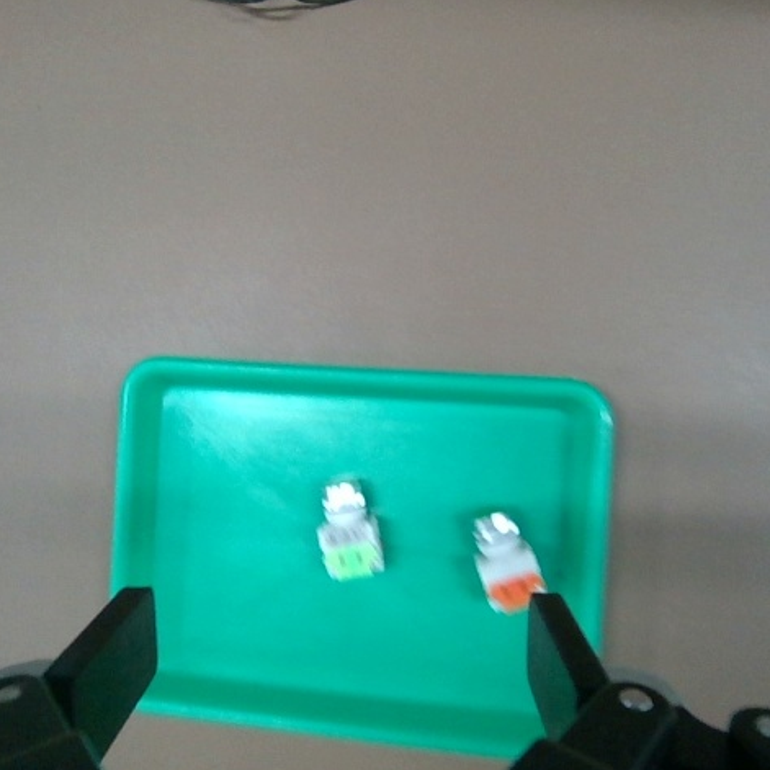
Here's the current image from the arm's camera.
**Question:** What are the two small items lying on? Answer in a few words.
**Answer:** A green tray

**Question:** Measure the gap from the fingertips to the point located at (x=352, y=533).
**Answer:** Approximately 25.8 centimeters.

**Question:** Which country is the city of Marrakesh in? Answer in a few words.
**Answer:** Morocco

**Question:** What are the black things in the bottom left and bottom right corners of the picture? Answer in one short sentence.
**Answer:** They are the fingers of a gripper.

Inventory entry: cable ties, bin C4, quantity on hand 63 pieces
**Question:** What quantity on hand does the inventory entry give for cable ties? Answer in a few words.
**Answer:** 63 pieces

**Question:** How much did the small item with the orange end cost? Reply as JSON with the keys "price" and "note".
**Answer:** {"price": null, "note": "The price can't be told from the photo."}

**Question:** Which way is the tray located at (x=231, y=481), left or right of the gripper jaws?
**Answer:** That's left.

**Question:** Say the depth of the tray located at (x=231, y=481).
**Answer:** 45.8 centimeters.

